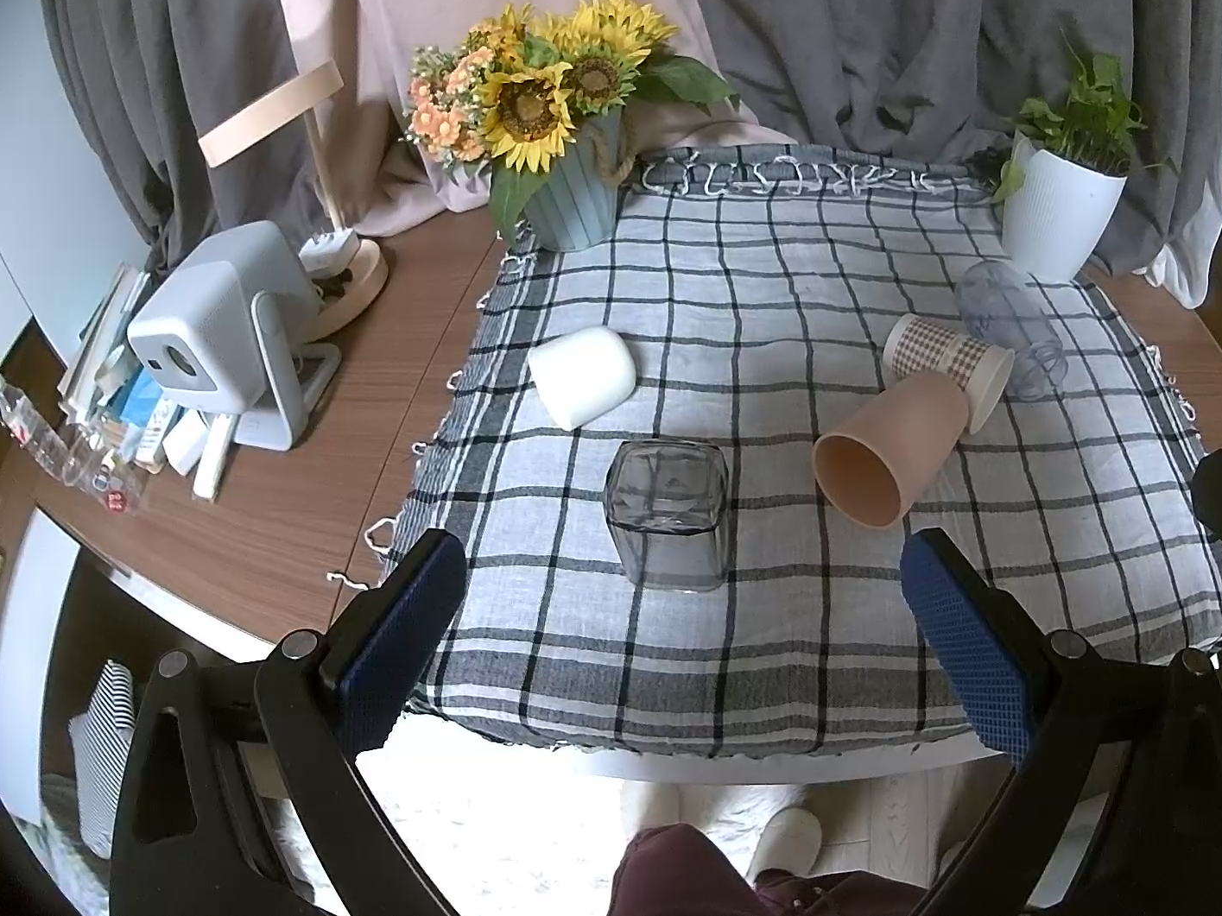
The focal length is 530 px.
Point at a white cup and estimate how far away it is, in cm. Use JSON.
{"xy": [585, 370], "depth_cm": 38.5}
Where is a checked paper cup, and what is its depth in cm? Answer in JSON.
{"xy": [916, 344], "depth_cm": 38.5}
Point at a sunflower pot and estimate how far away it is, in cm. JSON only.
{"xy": [571, 215], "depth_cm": 54.3}
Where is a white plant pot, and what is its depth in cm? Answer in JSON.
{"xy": [1056, 218], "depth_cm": 44.6}
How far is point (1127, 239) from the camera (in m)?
0.487
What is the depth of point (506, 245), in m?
0.618
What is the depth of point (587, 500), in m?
0.369
